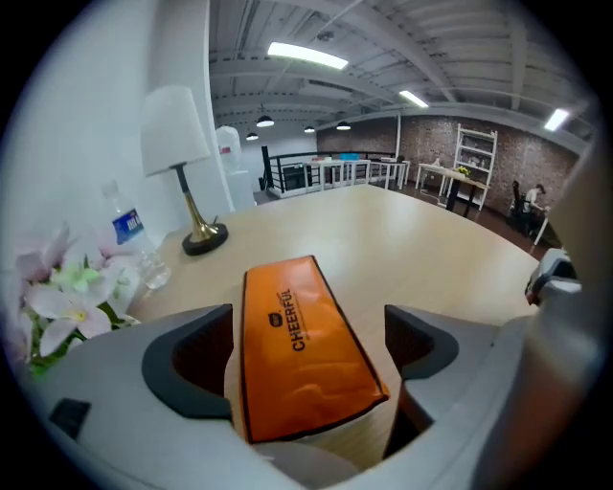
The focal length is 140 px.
In this image, the depth of the surface at (x=341, y=233) is roughly 0.344 m.
From the camera's viewpoint, the closer of the surface at (x=374, y=178) and the surface at (x=234, y=144) is the surface at (x=234, y=144).
The difference in camera distance, the surface at (x=234, y=169) minus the surface at (x=244, y=223), is 0.792 m.
The camera depth at the surface at (x=421, y=350) is 0.051 m.
The range from the camera to the surface at (x=403, y=215) is 0.412 m.
Measured in 3D, the distance from the surface at (x=341, y=233) to the surface at (x=374, y=178) is 4.380 m.
